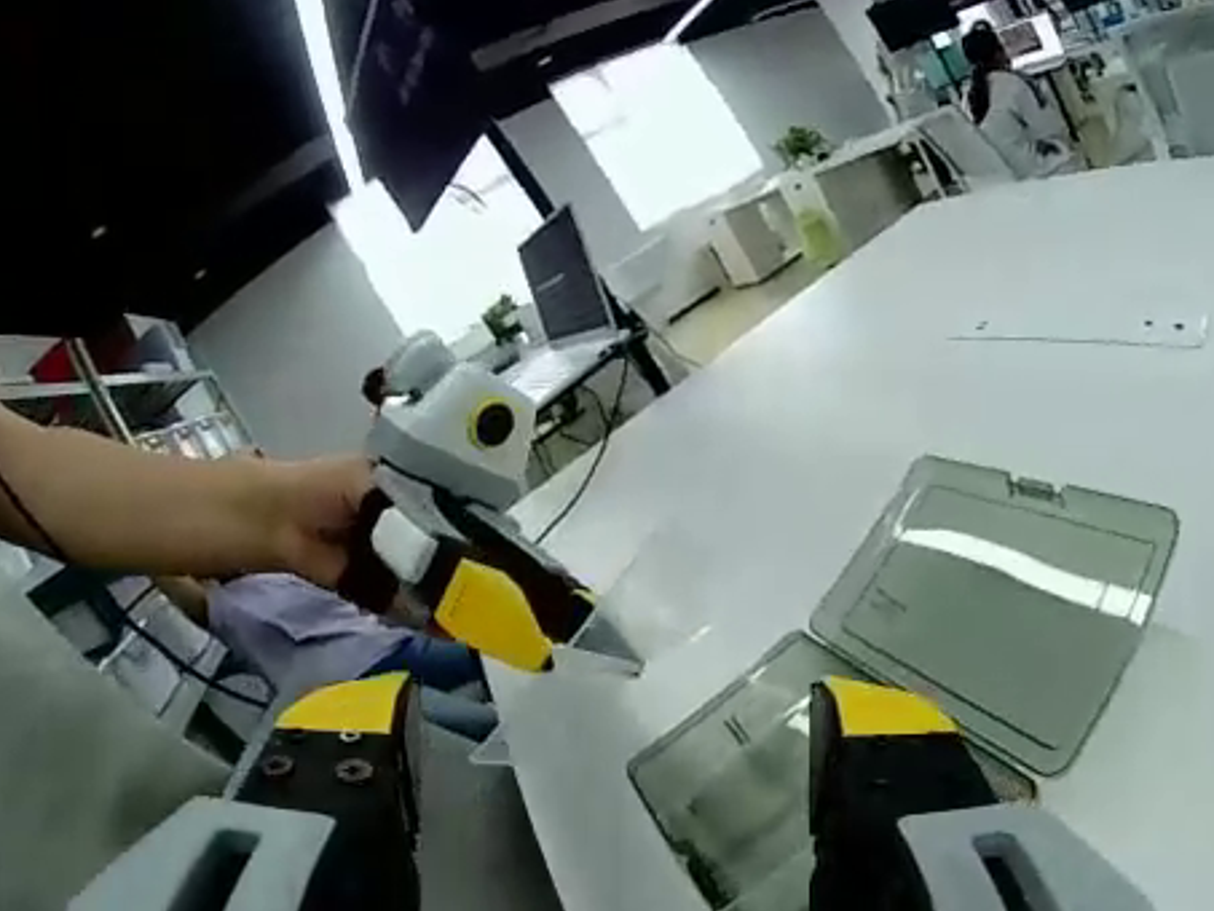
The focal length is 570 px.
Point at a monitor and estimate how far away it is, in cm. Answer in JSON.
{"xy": [566, 290], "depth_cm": 103.3}
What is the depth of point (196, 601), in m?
1.084
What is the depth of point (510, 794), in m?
0.337
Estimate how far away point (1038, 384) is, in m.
0.366
